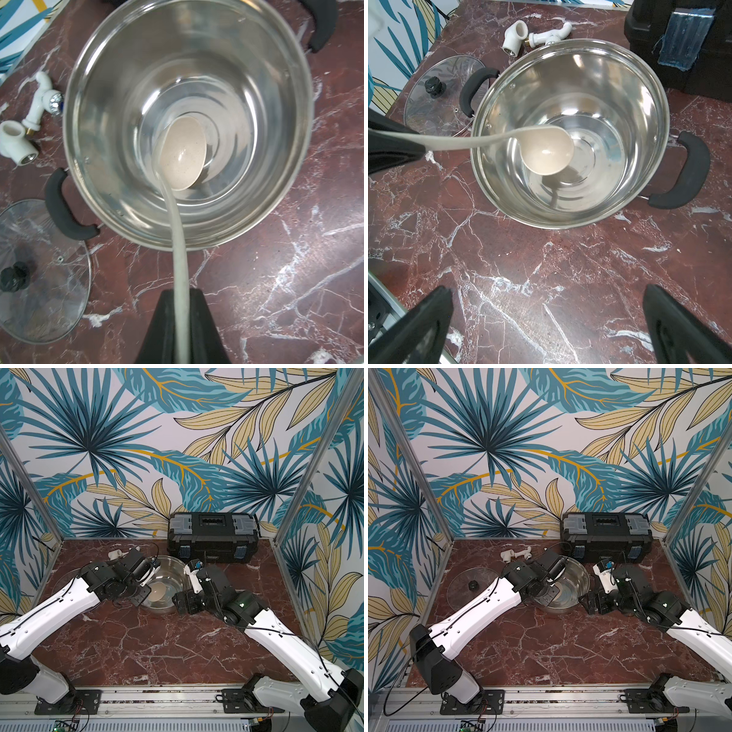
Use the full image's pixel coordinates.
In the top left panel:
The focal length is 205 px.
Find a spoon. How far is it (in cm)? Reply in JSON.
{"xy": [182, 154], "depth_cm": 26.0}
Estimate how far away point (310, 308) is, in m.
0.283
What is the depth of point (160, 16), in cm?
23.1
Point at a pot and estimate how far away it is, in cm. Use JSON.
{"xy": [303, 126], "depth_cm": 18.7}
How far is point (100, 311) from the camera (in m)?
0.349
